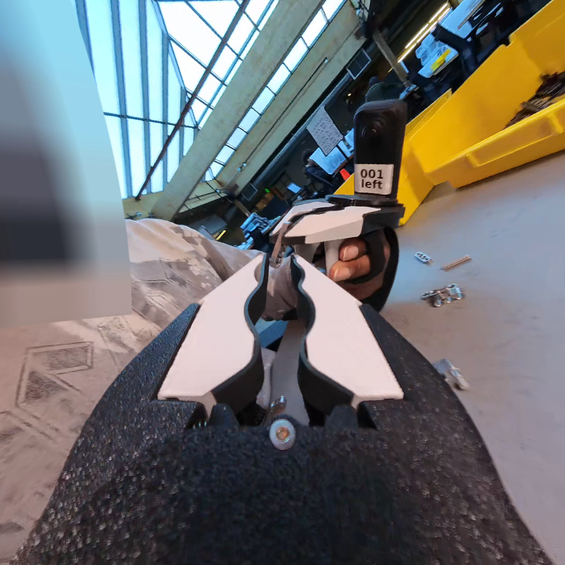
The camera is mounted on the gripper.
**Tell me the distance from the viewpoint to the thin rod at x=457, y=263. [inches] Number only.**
9.1

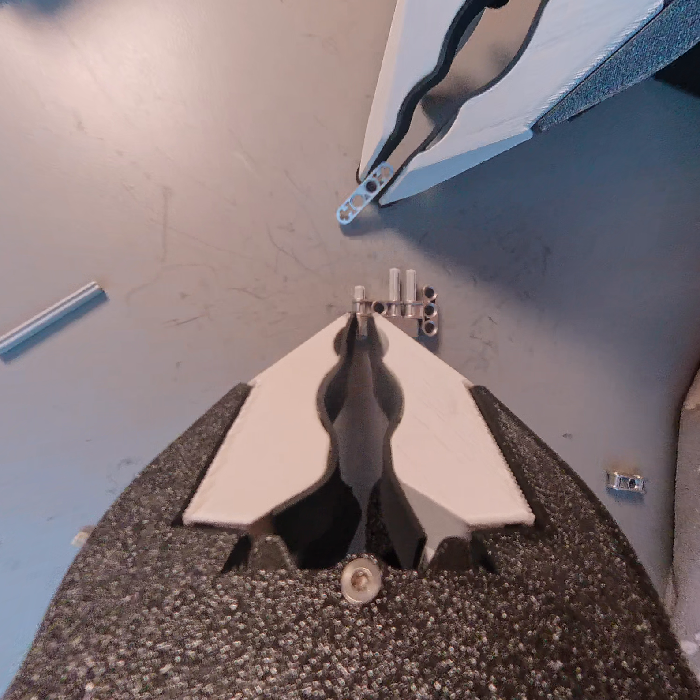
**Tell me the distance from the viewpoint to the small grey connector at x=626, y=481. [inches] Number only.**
7.1

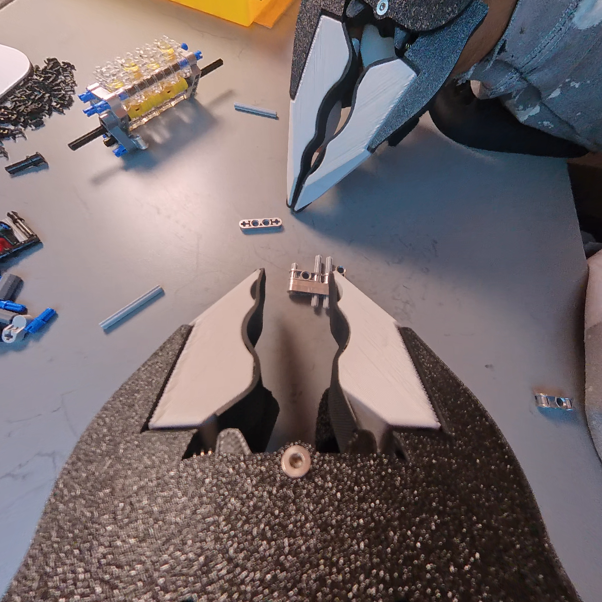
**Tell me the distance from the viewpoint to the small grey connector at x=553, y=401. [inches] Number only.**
6.4

